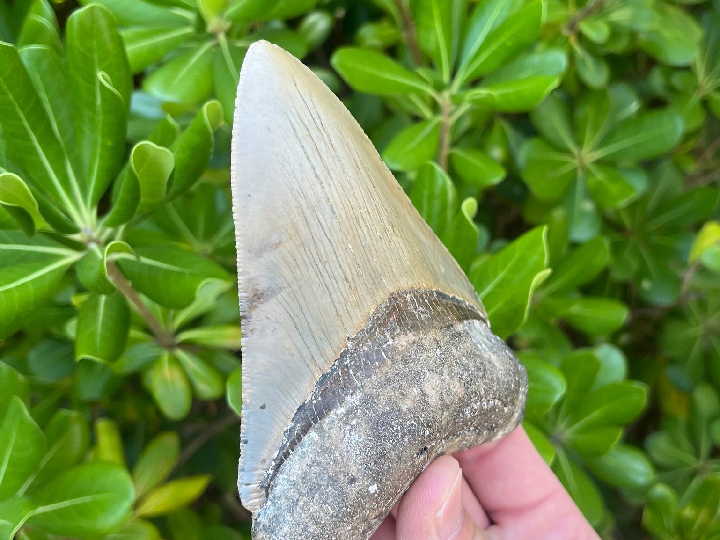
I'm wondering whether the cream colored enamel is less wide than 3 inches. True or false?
true
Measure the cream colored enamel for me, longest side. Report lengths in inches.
5 inches
